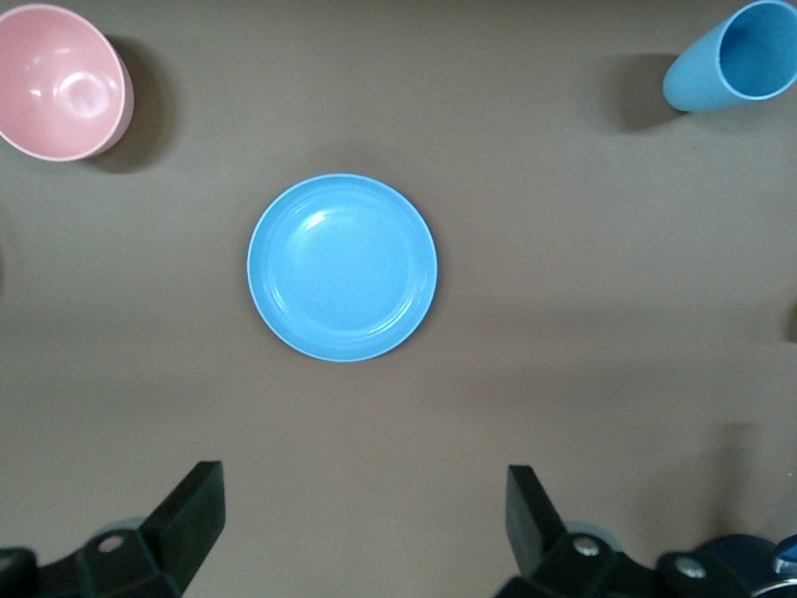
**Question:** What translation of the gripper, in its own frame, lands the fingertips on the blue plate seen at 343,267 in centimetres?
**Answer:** 5.0 centimetres to the left, 5.4 centimetres up and 37.3 centimetres forward

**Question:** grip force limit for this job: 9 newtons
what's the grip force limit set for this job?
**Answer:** the grip force limit is 9 newtons.

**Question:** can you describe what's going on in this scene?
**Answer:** a few pieces of tableware are spread out on a plain greyish surface, including a pink bowl, a blue plate and a blue cup. two black gripper fingers reach in from the bottom edge, and they aren't holding anything.

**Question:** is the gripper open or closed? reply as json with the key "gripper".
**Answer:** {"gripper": "open"}

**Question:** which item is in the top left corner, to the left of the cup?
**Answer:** the pink bowl

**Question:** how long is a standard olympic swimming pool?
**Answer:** an olympic swimming pool is 50 metres long.

